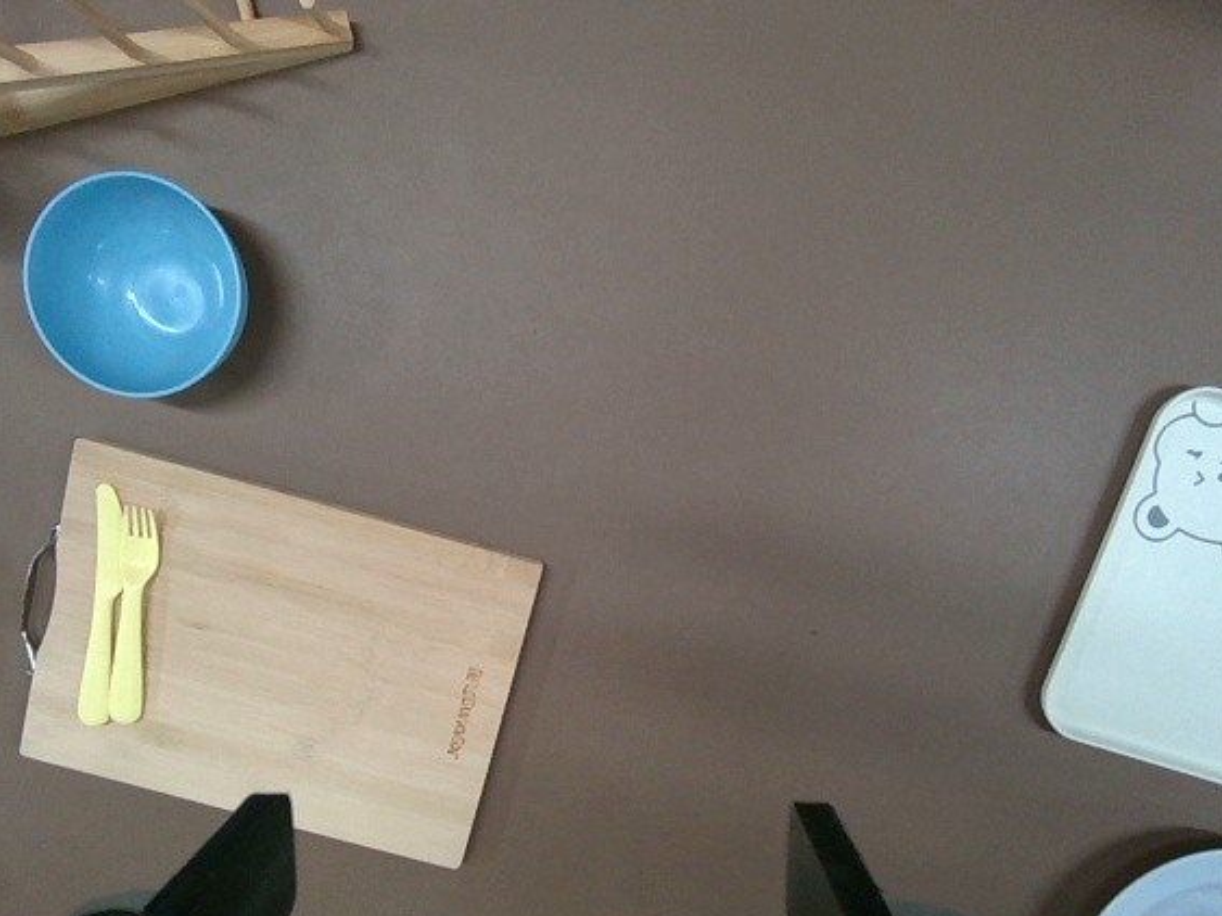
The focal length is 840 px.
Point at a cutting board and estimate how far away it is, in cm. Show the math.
Position in the image: (335, 650)
Opposite edges: (54, 598), (501, 716)
Size in pixels = √((501 - 54)² + (716 - 598)²) = 462 px
Physical size ≈ 32.3 cm
Distance = focal length · physical size / size in pixels = 840 · 32.3 / 462 = 58.7 cm
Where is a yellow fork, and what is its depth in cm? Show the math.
Position in the image: (142, 537)
Opposite edges: (127, 722), (142, 508)
Size in pixels = √((142 - 127)² + (722 - 508)²) = 215 px
Physical size ≈ 15.4 cm
Distance = focal length · physical size / size in pixels = 840 · 15.4 / 215 = 60.2 cm
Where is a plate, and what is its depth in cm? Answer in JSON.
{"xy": [1207, 906], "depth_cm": 63.0}
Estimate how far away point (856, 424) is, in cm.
58.3
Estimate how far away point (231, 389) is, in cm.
57.5
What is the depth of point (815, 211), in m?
0.561
